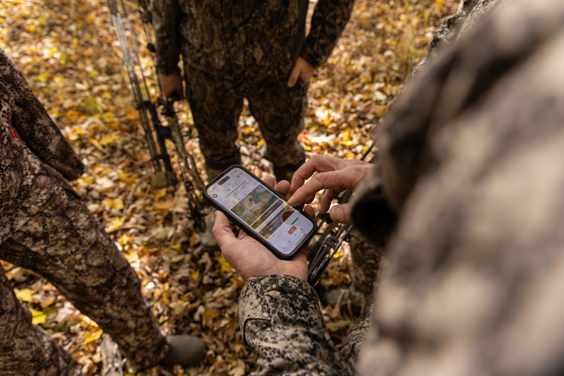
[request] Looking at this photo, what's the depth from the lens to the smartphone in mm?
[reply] Close to 469 mm.
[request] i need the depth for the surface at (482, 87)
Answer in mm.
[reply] Its depth is about 168 mm.
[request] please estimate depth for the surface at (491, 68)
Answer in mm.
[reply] Close to 166 mm.
